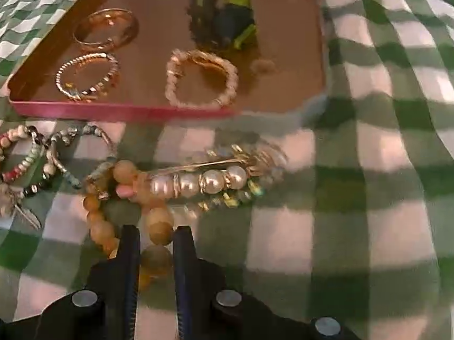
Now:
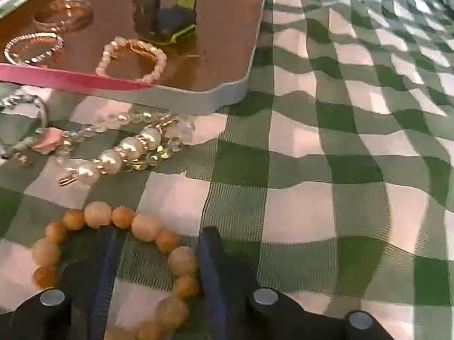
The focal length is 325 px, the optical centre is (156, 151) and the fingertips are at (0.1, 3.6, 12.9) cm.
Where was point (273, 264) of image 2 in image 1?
[381, 292]
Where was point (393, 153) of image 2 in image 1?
out of view
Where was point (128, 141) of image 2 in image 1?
[211, 173]
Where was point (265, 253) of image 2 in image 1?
[374, 282]
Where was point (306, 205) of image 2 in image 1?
[405, 227]
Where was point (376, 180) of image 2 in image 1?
out of view
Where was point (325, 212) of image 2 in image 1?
[423, 231]
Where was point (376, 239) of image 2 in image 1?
out of view
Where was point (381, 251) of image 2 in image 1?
out of view
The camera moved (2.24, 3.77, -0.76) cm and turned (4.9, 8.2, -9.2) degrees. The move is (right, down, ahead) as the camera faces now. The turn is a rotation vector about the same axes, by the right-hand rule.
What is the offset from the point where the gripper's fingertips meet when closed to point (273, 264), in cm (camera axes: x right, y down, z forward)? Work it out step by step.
Match in image 1: (381, 292)
Lens distortion: too large to triangulate
Depth by eye ≈ 11.6 cm
Right of the camera ≈ 4.6 cm
Down from the camera ≈ 4.4 cm
From the fingertips = (right, down, depth) − fingertips = (4.6, 4.4, 11.6) − (0.1, 3.6, 12.9) = (4.5, 0.8, -1.3) cm
If I closed now, would that point be between the fingertips? maybe
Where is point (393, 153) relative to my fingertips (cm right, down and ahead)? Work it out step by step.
Match in image 1: out of view, so can't triangulate
Depth by eye ≈ 14.8 cm
Right of the camera ≈ 13.4 cm
Down from the camera ≈ 0.1 cm
From the fingertips = (right, down, depth) − fingertips = (13.4, 0.1, 14.8) − (0.1, 3.6, 12.9) = (13.3, -3.5, 1.9) cm
If I closed now, would that point be between the fingertips? no
